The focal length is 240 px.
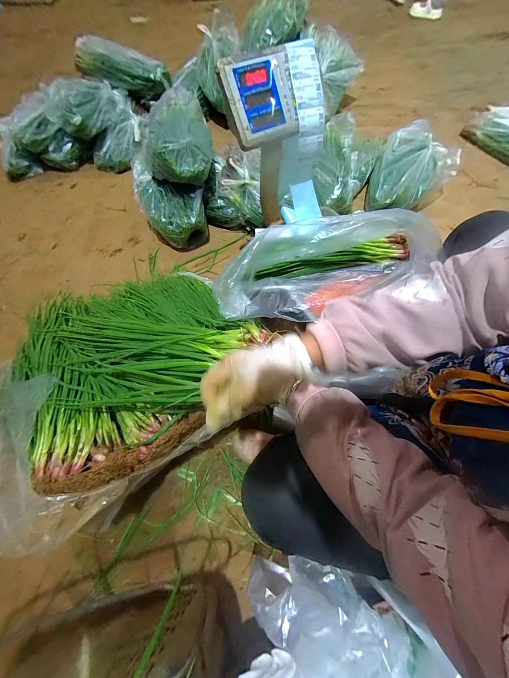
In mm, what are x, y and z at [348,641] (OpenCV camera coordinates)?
(161, 519, 415)

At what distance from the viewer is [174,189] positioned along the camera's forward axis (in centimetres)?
90.9

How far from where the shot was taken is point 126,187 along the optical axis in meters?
1.21

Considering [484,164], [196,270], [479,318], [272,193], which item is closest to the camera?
[479,318]

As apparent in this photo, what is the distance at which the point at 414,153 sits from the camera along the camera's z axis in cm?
97.2

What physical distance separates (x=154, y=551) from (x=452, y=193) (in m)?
1.72

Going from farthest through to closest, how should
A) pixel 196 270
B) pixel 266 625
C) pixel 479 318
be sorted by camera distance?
pixel 196 270
pixel 266 625
pixel 479 318

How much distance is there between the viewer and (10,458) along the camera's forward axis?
475 mm

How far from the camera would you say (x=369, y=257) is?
23.71 inches

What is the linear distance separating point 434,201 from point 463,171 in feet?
0.86

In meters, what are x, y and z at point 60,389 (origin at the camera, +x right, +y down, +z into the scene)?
(-0.369, 0.096, 0.461)

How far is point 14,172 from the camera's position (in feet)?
3.90

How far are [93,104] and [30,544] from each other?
64.30 inches

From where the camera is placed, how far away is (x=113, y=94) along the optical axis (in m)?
1.15

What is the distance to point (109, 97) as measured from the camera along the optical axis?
44.68 inches

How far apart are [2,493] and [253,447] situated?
501mm

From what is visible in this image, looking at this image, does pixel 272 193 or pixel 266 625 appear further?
pixel 272 193

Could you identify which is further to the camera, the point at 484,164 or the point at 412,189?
the point at 484,164

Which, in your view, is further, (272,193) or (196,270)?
(196,270)

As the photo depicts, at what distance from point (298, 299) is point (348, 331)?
12.16 inches

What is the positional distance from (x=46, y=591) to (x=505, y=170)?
224.1 centimetres

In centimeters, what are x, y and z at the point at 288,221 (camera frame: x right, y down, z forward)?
(10.2, -35.4, 72.9)

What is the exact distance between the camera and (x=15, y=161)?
3.780 ft
